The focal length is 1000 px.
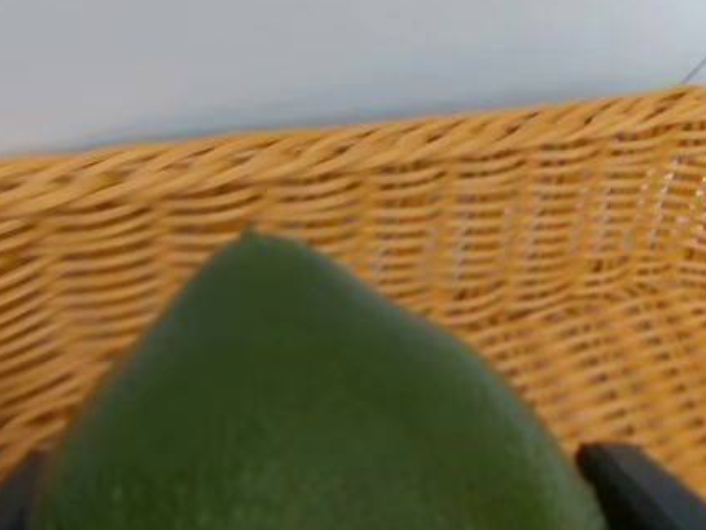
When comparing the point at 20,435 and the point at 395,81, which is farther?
the point at 395,81

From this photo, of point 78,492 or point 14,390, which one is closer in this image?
point 78,492

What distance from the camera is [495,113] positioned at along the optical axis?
0.271 m

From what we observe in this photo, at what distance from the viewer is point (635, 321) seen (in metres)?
0.325

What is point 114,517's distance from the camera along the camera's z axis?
79 millimetres

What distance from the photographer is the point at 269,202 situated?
9.48 inches

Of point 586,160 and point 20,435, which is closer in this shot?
point 20,435

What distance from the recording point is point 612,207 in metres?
0.304

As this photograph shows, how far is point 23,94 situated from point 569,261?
17.0cm

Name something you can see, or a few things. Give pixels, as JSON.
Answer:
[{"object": "green fruit", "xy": [310, 477]}]

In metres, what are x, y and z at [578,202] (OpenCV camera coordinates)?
(0.065, -0.018, 0.295)

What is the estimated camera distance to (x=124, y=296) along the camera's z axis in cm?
23.8

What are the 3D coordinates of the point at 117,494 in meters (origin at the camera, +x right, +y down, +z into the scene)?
(-0.019, 0.018, 0.080)

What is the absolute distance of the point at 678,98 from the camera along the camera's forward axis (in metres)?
0.296

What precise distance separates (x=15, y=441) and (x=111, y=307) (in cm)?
4.0

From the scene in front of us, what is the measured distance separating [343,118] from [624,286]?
0.110m

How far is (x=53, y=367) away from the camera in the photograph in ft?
0.797

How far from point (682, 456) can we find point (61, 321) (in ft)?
0.609
